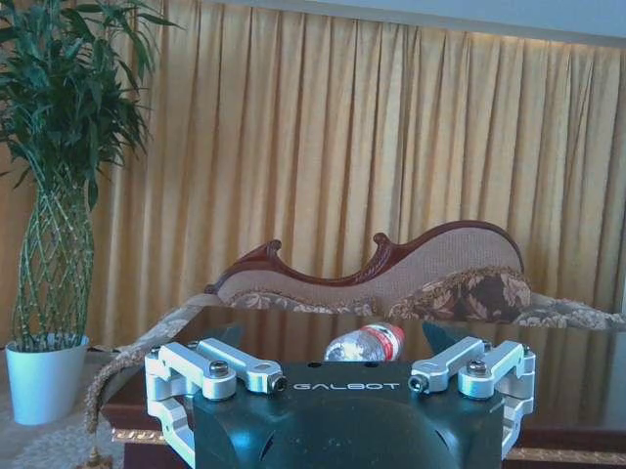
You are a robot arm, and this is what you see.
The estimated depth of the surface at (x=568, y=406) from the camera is 0.49 meters.
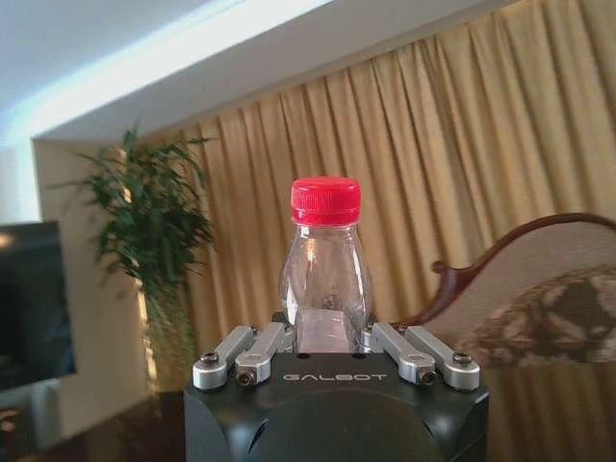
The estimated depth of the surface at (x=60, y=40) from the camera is 2.02 meters.
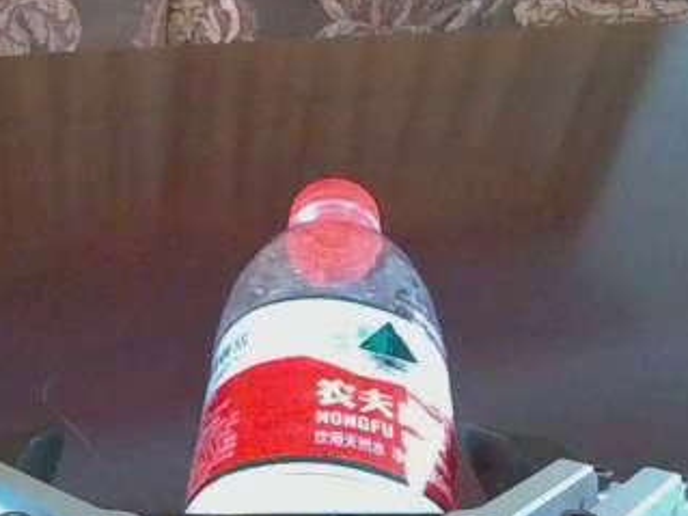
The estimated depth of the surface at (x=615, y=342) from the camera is 0.33 meters.
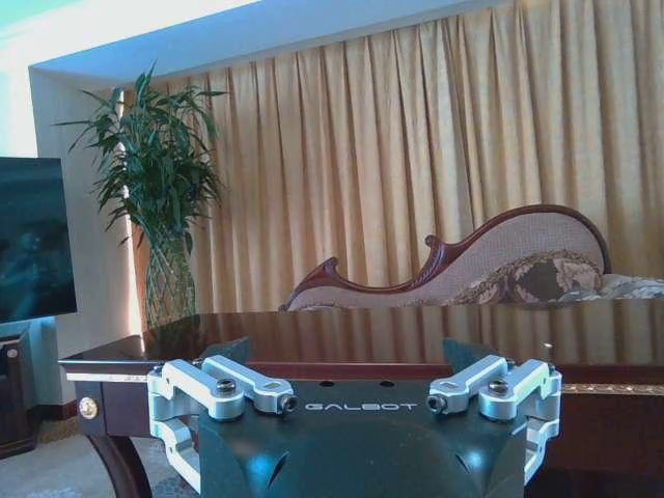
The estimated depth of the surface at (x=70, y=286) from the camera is 2.45 meters.
